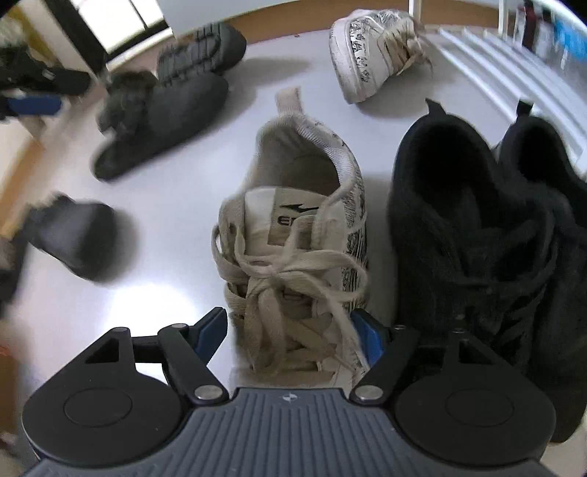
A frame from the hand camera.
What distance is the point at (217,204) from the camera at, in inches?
Depth: 12.5 inches.
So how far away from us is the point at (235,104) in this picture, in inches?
Close to 16.2 inches.
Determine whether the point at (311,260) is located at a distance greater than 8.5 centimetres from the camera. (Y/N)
Y
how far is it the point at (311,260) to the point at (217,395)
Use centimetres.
7.8 centimetres
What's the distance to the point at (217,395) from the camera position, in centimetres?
Depth: 5.6 centimetres.
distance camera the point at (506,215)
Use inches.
Roughly 5.8 inches.
